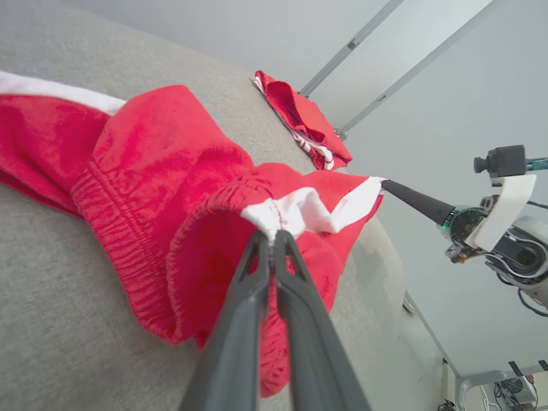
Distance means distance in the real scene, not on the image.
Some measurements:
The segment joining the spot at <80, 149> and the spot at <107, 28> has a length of 7.9 in.
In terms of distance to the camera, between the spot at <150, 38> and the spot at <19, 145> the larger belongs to the spot at <150, 38>.
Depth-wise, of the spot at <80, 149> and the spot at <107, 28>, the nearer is the spot at <80, 149>.
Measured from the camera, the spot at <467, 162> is 40.9 in away.
